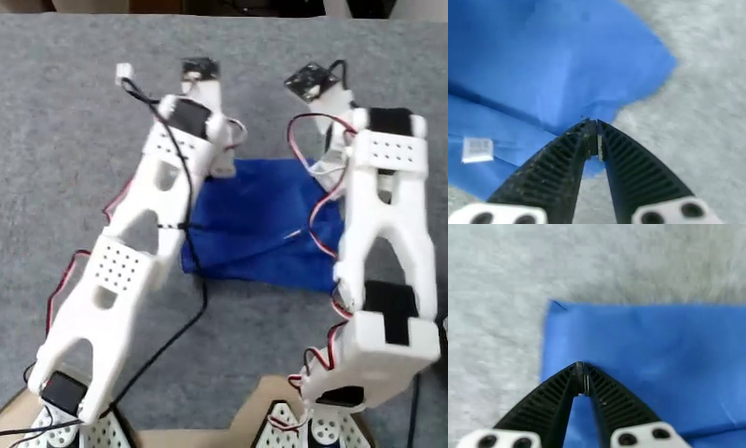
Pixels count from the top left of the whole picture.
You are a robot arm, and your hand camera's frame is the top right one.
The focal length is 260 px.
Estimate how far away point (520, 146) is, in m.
0.191
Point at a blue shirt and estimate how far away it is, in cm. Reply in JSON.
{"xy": [531, 54], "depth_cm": 17.6}
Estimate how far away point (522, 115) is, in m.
0.189
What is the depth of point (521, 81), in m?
0.180
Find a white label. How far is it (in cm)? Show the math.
Pixel: (476, 149)
Endpoints: (462, 150), (493, 150)
Size in the image = 493 − 462 = 31 px
Physical size ≈ 2.1 cm
Depth = focal length × physical size ÷ size in the image = 260 × 2.1 ÷ 31 = 17.6 cm
